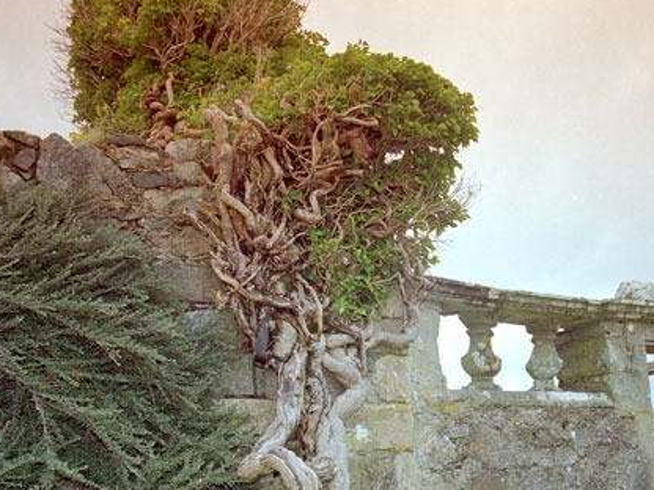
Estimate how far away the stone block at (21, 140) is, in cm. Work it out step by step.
Opposite edges: (2, 133), (40, 143)
Physical span ≈ 22.1 cm
Span in the image = √((40 - 2)² + (143 - 133)²) = 39 px
Focal length ≈ 640 px
Distance from the camera = focal length · physical span / span in the image = 640 · 22.1 / 39 = 362.7 cm
